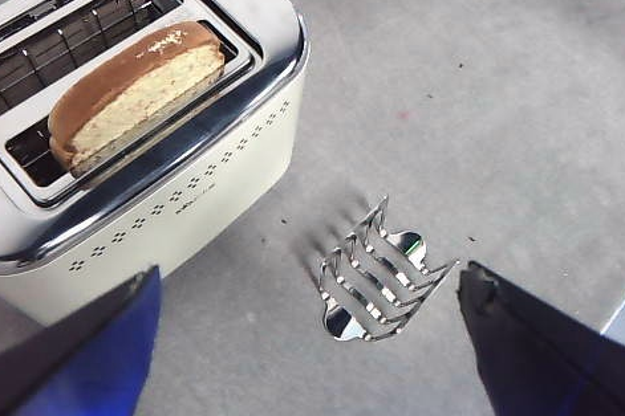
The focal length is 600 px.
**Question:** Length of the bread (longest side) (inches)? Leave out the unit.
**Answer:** 4.1

